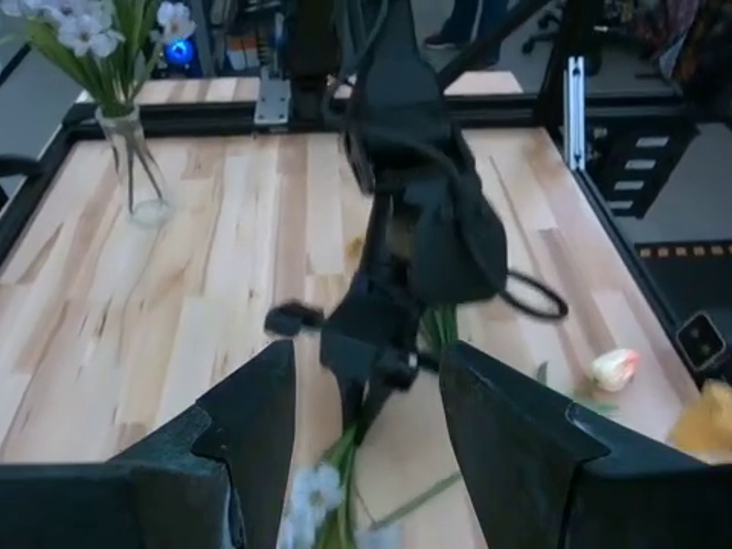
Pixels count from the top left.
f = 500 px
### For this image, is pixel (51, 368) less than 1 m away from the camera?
Yep.

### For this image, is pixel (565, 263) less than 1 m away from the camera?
Yep.

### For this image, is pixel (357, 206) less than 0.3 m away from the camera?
Nope.

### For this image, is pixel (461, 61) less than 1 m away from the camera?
Yep.

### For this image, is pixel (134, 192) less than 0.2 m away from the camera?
Nope.

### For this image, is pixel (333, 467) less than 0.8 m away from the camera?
Yep.

